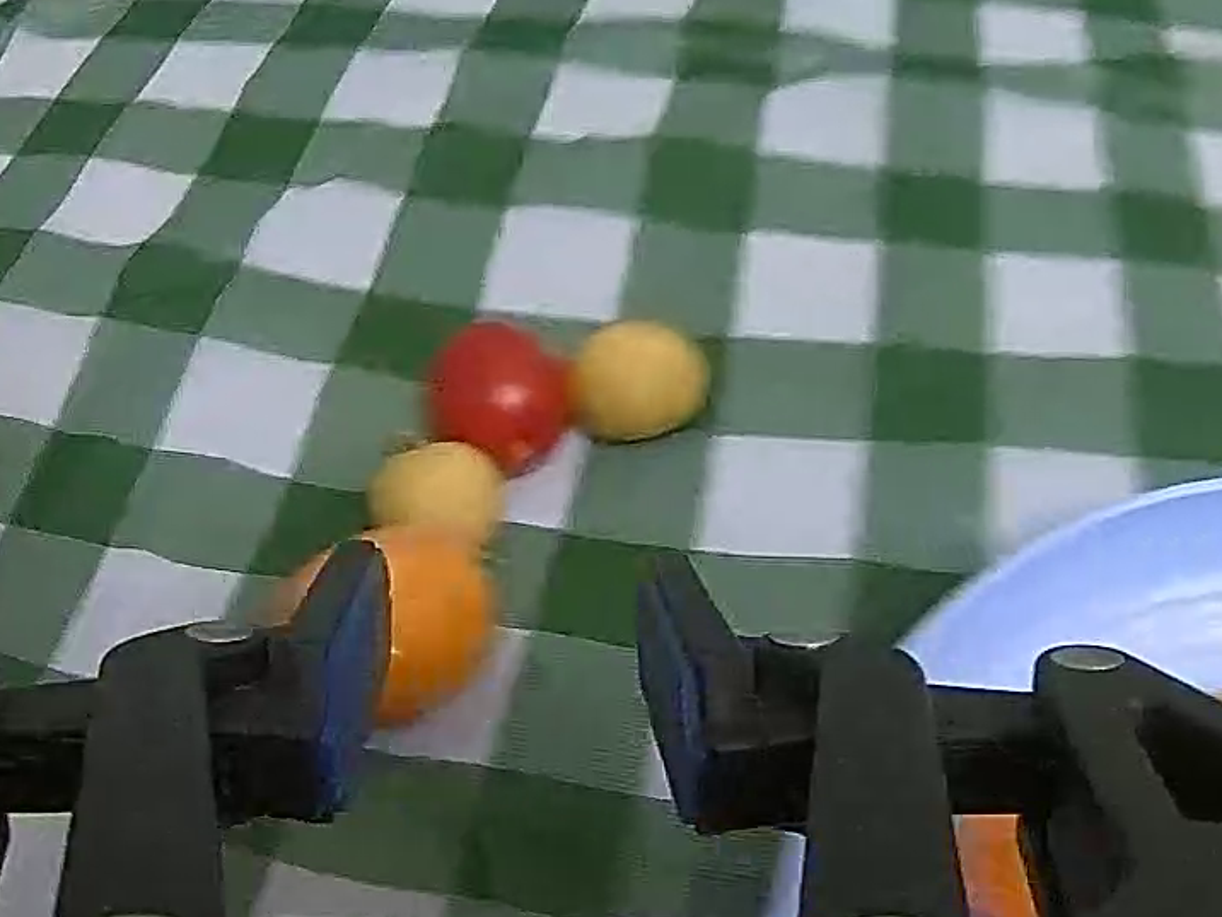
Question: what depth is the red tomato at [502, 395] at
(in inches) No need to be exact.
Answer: 11 inches

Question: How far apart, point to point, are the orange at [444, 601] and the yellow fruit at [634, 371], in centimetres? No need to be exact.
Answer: 7 centimetres

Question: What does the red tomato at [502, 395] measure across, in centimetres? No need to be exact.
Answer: 3 centimetres

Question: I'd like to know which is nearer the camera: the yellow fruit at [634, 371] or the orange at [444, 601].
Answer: the orange

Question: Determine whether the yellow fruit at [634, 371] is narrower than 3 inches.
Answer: yes

